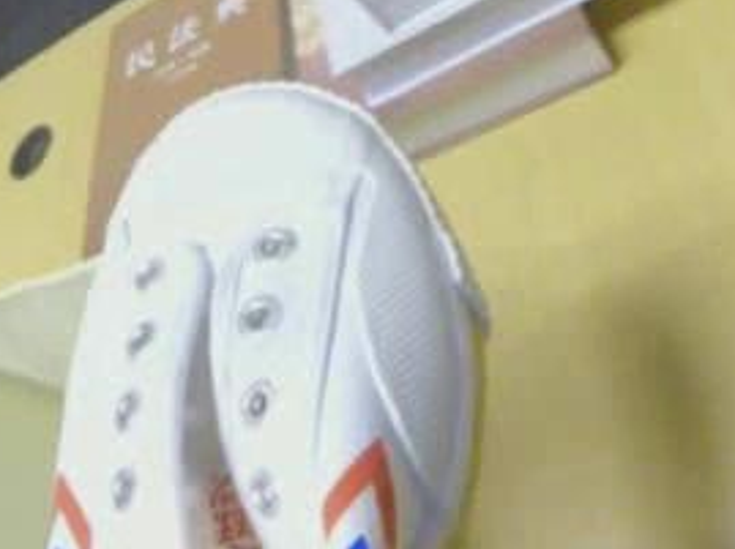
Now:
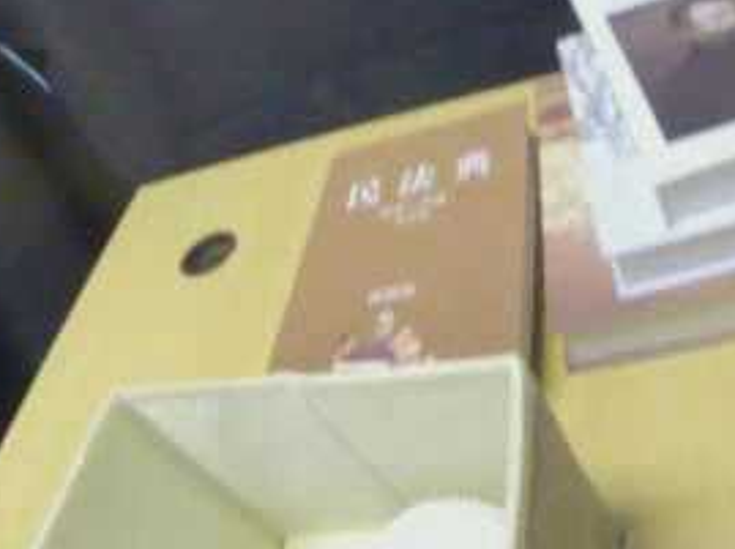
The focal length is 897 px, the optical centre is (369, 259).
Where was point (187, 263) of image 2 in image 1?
[15, 165]
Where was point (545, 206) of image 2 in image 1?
[296, 32]
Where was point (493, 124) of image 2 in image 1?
out of view
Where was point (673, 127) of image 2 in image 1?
out of view
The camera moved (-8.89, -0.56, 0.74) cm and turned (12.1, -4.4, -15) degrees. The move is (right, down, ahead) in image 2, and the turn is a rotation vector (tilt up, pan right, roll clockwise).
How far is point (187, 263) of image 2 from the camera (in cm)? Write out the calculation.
In image 1: (15, 165)
Lens distortion: too large to triangulate
Estimated depth ≈ 79.3 cm
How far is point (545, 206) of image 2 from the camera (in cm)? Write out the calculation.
In image 1: (296, 32)
Lens distortion: too large to triangulate
Estimated depth ≈ 56.9 cm
